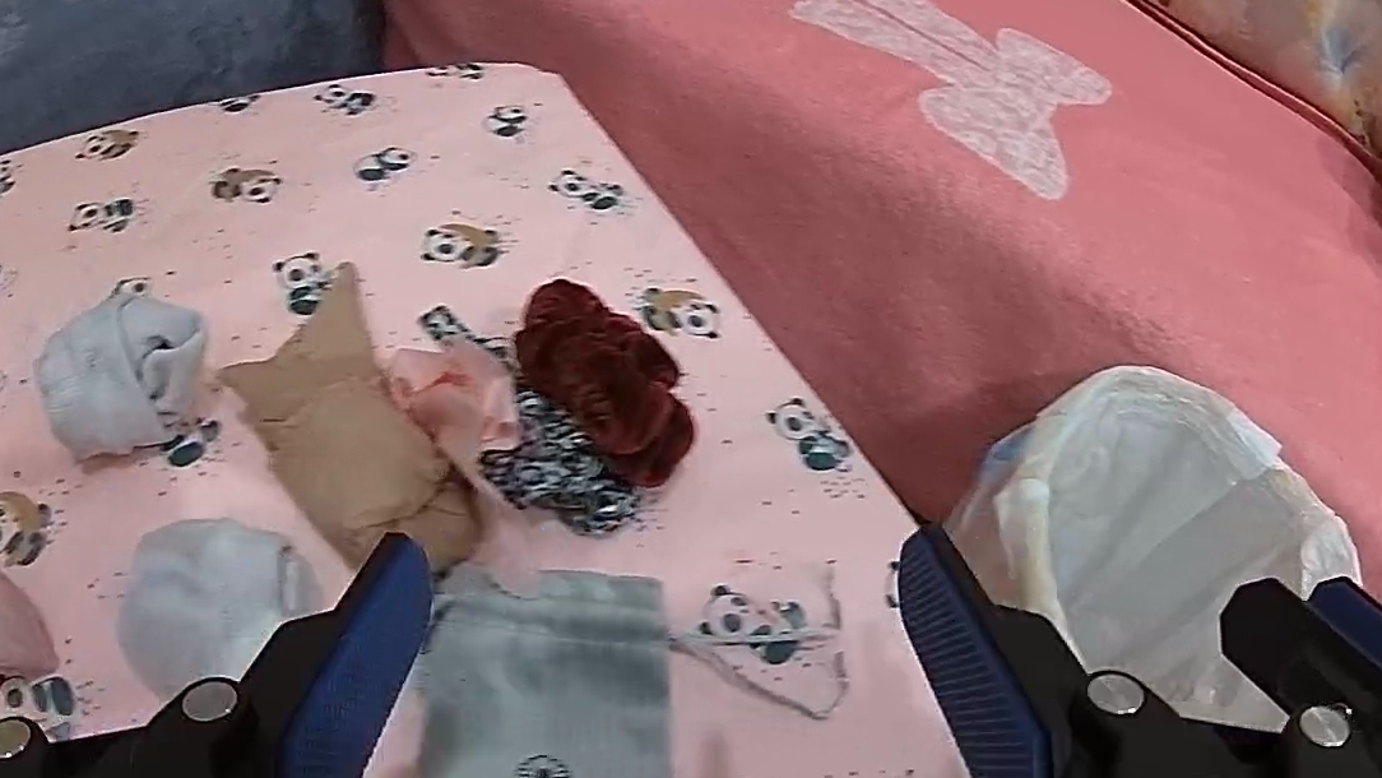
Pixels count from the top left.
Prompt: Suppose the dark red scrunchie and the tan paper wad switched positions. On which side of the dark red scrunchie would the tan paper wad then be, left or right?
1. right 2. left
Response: 1

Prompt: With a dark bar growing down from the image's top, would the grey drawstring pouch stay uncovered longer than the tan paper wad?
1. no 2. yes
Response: 2

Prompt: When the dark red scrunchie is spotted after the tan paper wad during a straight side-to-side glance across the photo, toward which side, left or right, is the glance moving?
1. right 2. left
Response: 1

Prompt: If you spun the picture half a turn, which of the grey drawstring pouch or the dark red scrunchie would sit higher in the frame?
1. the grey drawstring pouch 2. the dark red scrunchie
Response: 1

